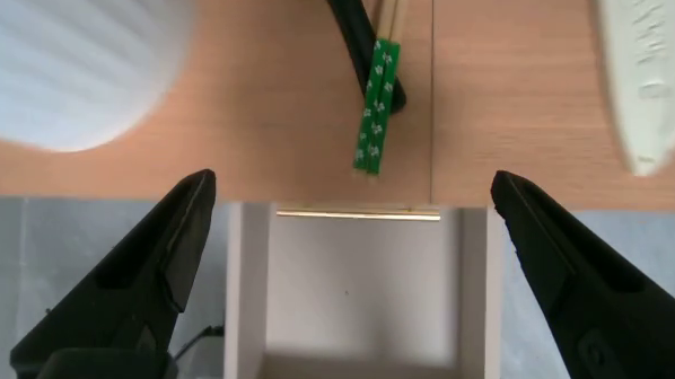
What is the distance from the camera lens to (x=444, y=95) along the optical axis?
20.8cm

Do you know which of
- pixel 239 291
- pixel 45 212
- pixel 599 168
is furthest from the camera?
pixel 45 212

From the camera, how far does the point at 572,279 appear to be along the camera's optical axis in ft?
0.295

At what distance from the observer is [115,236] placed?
1025 millimetres

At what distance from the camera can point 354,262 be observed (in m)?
0.621

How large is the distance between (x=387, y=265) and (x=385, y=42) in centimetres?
45.3

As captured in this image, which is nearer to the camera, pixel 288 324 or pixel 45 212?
pixel 288 324

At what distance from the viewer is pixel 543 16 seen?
0.206 metres

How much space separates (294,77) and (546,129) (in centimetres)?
14.4

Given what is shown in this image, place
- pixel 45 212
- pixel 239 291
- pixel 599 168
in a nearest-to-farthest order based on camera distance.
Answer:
pixel 599 168 < pixel 239 291 < pixel 45 212

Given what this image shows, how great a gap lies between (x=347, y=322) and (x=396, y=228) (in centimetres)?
18.2

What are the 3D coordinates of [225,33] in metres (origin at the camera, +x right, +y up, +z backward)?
(-0.070, 0.097, -0.226)

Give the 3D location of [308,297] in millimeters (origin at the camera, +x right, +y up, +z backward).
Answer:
(-50, -186, -636)

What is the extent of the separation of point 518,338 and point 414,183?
908 millimetres

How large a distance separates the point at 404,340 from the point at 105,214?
35.28 inches

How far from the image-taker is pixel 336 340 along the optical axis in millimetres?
631

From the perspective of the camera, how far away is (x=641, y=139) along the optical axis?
195 mm

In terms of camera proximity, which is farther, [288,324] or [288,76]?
[288,324]

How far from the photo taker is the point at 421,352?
607 millimetres

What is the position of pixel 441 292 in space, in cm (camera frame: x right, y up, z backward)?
(16.8, -16.7, -60.2)

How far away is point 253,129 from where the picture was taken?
21.8cm

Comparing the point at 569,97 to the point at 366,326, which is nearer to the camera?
the point at 569,97

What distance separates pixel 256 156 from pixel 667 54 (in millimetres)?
228
